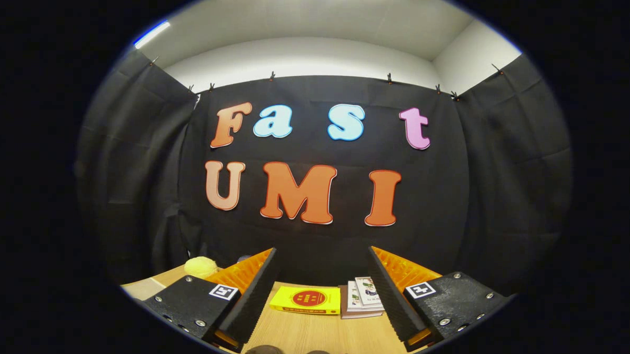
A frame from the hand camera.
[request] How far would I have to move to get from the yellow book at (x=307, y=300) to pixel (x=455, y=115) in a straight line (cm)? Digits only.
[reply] 145.5
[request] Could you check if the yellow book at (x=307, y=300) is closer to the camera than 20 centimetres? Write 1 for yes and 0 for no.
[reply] 0
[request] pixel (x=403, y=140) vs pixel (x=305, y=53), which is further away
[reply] pixel (x=305, y=53)
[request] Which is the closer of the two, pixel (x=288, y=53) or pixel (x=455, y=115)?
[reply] pixel (x=455, y=115)
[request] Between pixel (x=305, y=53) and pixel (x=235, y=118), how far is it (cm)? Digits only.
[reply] 100.7
